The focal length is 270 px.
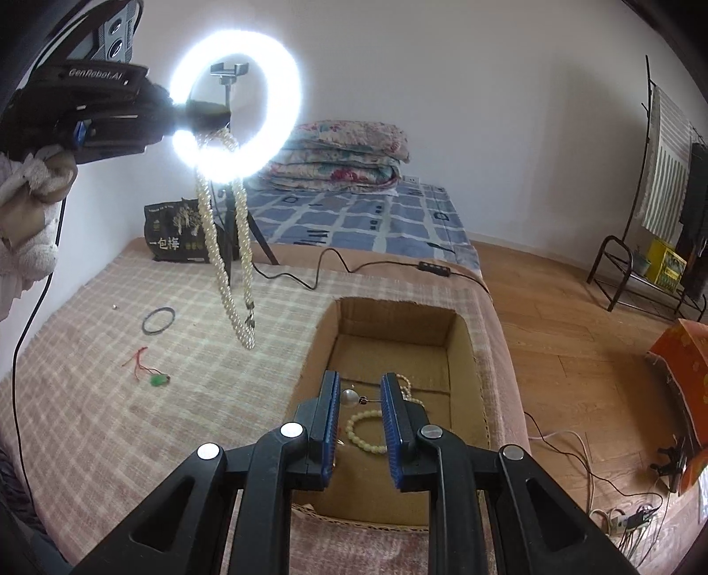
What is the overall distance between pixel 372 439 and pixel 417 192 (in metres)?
1.228

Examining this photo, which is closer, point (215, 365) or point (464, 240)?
point (215, 365)

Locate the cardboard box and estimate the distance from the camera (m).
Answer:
[394, 322], 0.361 m

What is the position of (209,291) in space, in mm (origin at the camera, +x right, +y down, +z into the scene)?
(-278, -31, 463)

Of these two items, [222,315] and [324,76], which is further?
[324,76]

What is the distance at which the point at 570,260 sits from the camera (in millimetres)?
1469

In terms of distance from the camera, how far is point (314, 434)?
77mm

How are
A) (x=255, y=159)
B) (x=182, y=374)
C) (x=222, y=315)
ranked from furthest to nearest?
(x=222, y=315) → (x=255, y=159) → (x=182, y=374)

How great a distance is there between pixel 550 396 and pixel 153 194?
1.444m

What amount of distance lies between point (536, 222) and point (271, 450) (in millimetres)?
1875

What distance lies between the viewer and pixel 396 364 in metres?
0.341

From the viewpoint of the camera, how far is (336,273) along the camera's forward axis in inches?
20.63

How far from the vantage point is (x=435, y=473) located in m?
0.064

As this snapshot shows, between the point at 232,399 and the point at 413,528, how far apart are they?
0.243 metres

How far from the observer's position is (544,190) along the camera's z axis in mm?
1270

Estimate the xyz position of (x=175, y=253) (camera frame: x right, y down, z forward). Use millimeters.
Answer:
(-428, -128, 536)

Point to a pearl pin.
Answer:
(349,397)

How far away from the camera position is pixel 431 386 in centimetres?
31.2

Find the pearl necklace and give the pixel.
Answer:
[230,247]

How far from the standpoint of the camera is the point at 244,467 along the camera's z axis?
2.54 inches
